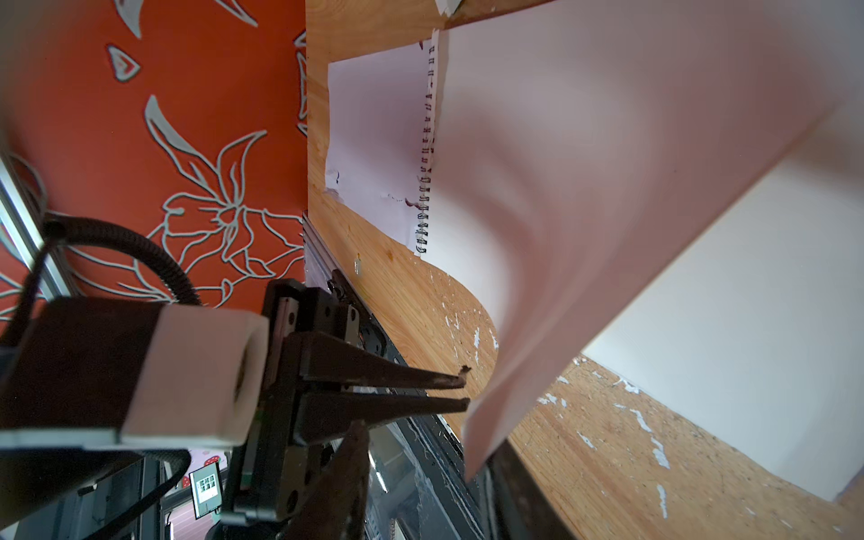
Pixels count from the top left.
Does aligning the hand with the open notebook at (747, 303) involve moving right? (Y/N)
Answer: Y
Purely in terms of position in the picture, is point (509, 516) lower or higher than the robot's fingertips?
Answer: In the picture, point (509, 516) appears lower than the robot's fingertips.
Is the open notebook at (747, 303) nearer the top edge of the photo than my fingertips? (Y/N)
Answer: Y.
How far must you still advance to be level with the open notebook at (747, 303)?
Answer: Around 5.3 cm to go.
